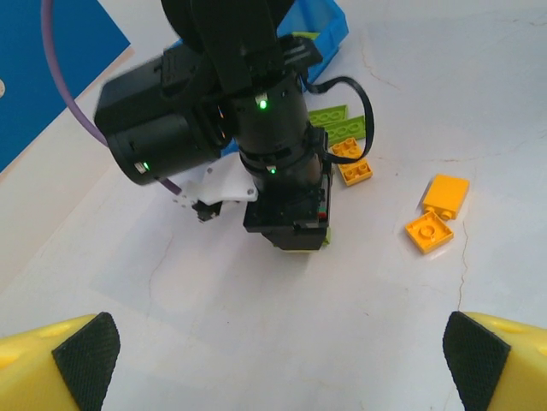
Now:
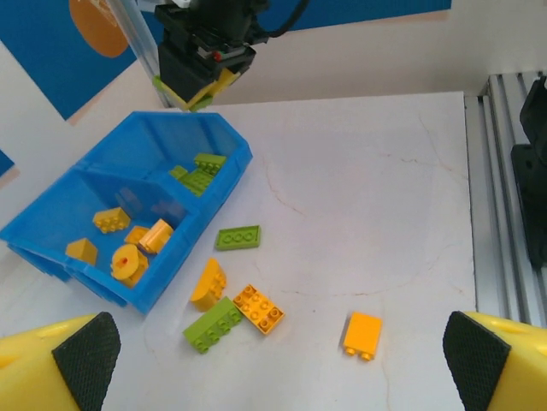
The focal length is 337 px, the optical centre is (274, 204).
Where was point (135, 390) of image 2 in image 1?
[226, 228]
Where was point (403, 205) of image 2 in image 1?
[521, 74]
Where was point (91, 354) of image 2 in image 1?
on the gripper
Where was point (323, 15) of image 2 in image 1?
out of view
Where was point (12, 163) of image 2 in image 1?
[128, 44]
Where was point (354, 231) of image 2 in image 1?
[453, 102]
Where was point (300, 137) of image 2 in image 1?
[404, 11]
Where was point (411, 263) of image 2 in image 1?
[518, 132]
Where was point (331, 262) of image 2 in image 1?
[422, 131]
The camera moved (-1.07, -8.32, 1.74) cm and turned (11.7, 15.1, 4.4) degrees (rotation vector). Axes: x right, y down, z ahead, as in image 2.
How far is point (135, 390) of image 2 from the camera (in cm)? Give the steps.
Same point in image 1: (226, 228)
Lens distortion: small
With the camera's turn undone = (226, 228) rotated by (-11.7, -15.1, -4.4) degrees = (130, 312)
Shift in y = 312 - 390 = -78 px
Pixels from centre = 312 - 204 = 108 px
Depth = (focal length · move down - pixels from centre · move ahead) / shift = (337 · (-8.32) - 108 · 1.74) / (-78) = (-2803.84 - 187.92) / (-78) = -2991.76 / (-78) = 38.4 cm
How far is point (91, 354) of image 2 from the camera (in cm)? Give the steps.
Same point in image 1: it moves with the camera, so can't triangulate
Depth by eye ≈ 8.2 cm
